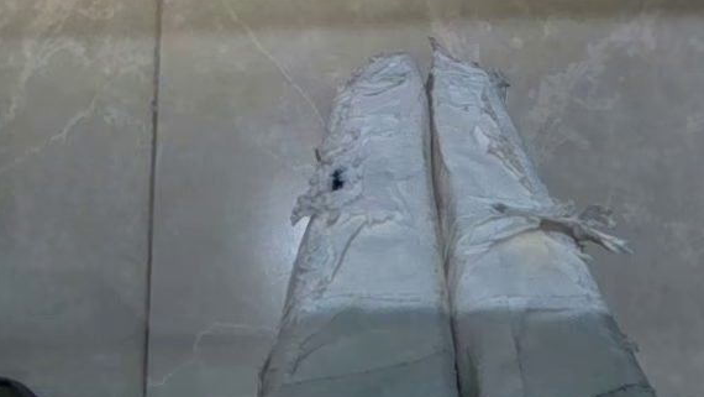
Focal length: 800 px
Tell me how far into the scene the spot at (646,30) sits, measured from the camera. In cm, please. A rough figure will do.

69 cm.

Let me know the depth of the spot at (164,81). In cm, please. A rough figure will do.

69 cm.

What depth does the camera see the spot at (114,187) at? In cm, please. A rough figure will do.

68 cm.

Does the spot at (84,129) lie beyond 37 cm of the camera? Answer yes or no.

Yes.

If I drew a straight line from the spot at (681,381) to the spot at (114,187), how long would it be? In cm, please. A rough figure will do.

49 cm.

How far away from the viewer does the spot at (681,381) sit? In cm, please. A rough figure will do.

64 cm.

